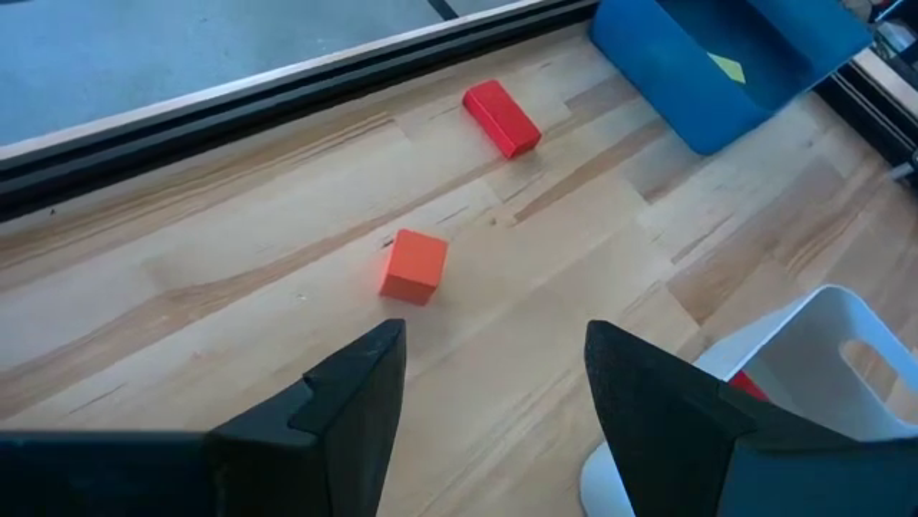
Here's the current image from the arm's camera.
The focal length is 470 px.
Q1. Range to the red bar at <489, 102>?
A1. Approximately 35.1 cm.

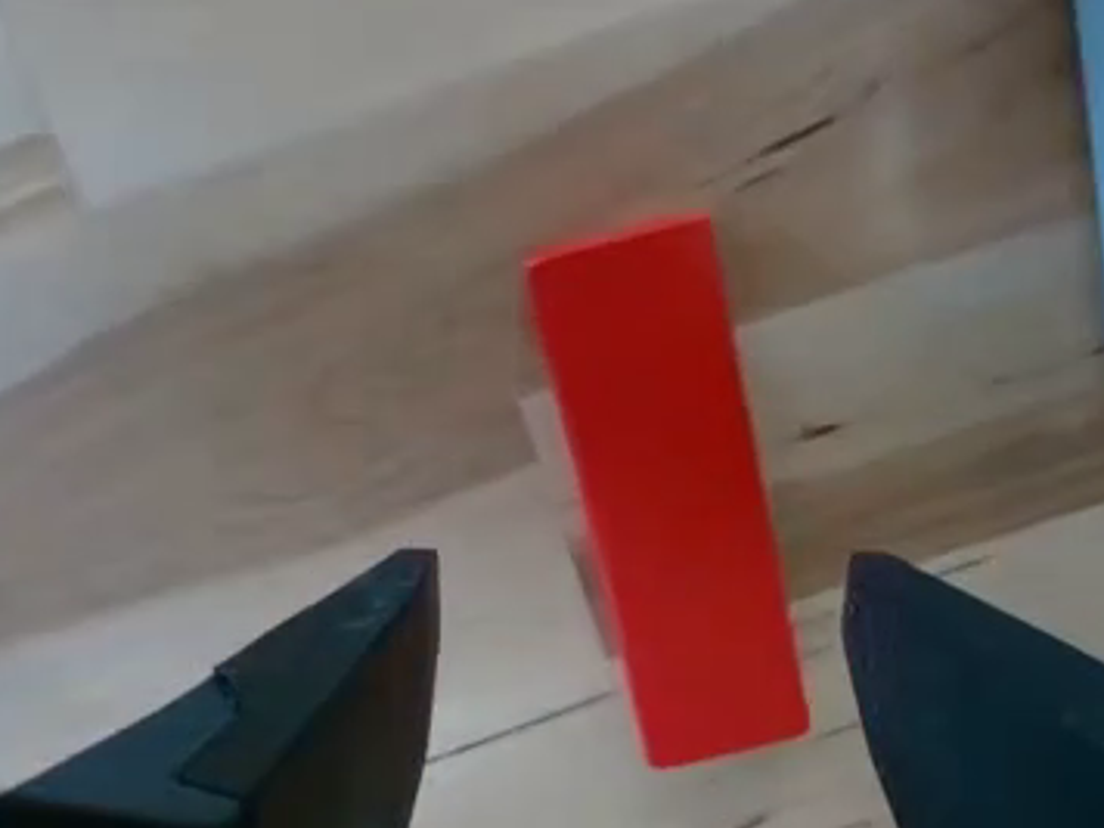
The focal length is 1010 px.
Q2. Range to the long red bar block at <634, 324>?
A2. Approximately 13.1 cm.

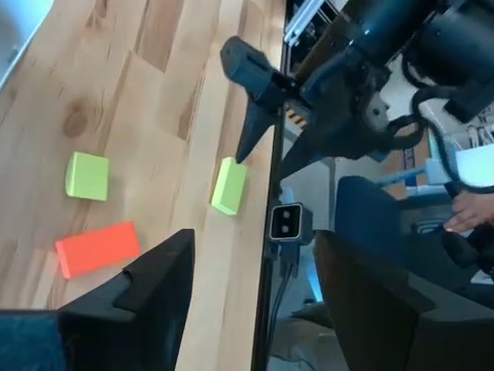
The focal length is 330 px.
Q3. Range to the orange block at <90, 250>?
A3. Approximately 26.0 cm.

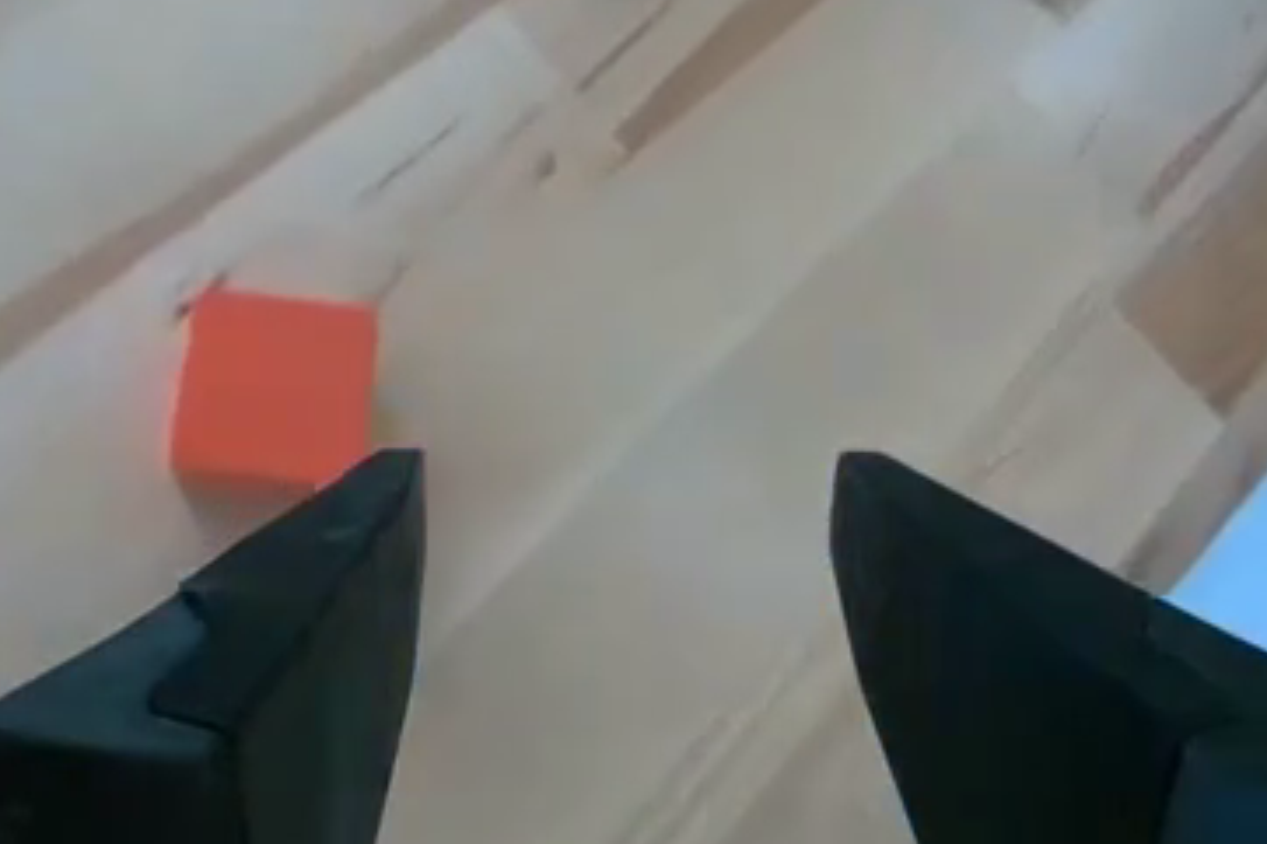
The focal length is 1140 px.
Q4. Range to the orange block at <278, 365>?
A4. Approximately 18.1 cm.

